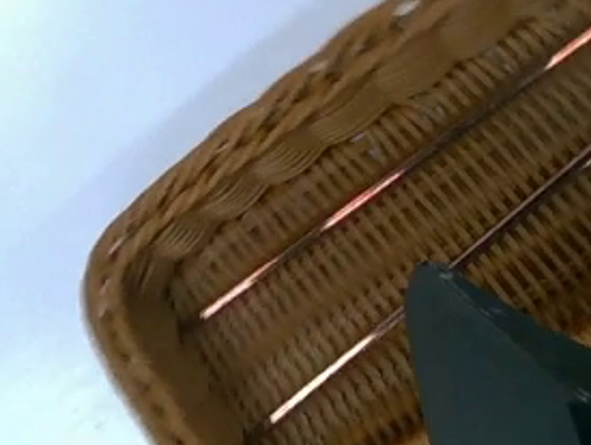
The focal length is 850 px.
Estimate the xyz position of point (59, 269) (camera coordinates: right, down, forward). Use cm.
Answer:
(-10.6, 2.1, 37.1)

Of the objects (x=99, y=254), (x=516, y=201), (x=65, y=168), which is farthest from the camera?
(x=65, y=168)

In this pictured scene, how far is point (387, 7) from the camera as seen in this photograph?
0.297m

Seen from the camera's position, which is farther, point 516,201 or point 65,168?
point 65,168

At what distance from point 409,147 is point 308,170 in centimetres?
4.1

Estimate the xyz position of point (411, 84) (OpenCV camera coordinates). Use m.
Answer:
(0.044, -0.054, 0.332)

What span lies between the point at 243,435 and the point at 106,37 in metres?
0.185

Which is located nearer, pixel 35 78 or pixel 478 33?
pixel 478 33

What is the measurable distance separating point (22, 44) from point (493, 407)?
33.2cm

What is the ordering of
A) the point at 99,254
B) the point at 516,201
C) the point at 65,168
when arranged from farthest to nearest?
1. the point at 65,168
2. the point at 516,201
3. the point at 99,254

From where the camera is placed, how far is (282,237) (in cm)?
34.7

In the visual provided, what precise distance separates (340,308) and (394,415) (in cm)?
4.6

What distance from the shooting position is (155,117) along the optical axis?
0.370 m

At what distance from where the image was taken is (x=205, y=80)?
36.7 centimetres

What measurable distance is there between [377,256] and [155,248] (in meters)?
0.088

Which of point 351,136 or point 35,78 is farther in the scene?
point 35,78

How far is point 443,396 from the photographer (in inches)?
5.20

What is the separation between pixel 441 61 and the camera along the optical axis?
12.89 inches

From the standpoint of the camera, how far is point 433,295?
138mm

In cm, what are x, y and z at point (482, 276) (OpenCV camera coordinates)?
(7.1, 2.0, 33.5)

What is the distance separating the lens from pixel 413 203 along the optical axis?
1.117 ft

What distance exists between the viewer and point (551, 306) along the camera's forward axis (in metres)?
0.330

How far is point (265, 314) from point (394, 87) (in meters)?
0.104
